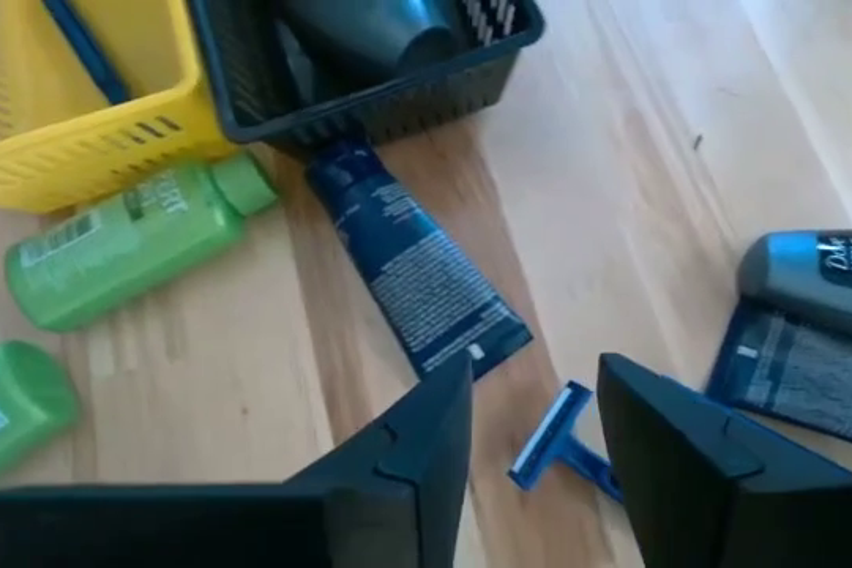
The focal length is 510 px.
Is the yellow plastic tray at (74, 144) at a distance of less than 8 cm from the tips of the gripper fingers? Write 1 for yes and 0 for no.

0

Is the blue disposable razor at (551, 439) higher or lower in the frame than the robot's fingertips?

lower

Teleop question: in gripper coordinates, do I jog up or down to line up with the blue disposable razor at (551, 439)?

down

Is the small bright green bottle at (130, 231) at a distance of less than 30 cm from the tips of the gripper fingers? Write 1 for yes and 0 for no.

1

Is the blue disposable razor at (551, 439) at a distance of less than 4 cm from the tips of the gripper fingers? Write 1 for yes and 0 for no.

0

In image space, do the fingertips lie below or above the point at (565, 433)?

above

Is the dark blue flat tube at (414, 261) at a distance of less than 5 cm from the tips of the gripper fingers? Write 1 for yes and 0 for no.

0

